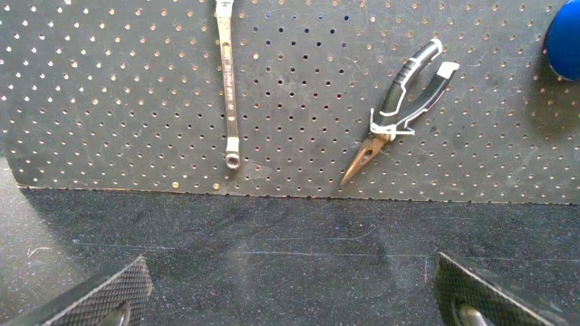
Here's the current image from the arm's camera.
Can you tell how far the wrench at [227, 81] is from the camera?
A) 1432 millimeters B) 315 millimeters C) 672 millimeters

B

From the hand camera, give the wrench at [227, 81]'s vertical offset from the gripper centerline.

14 millimeters up

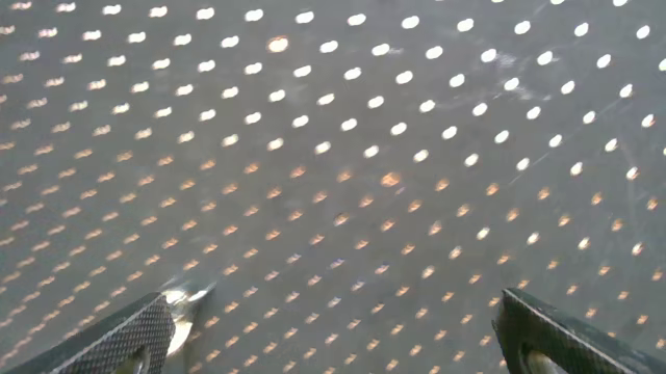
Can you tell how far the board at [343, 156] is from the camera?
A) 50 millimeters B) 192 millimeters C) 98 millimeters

B

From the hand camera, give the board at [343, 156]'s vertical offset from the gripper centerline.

6 millimeters up

